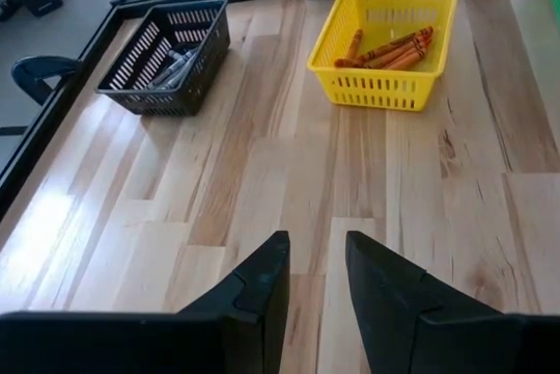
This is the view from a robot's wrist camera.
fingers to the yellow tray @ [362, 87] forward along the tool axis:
21.9 centimeters
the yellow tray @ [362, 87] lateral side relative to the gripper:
right
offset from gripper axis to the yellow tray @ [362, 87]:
right: 5.3 centimeters, then up: 3.9 centimeters
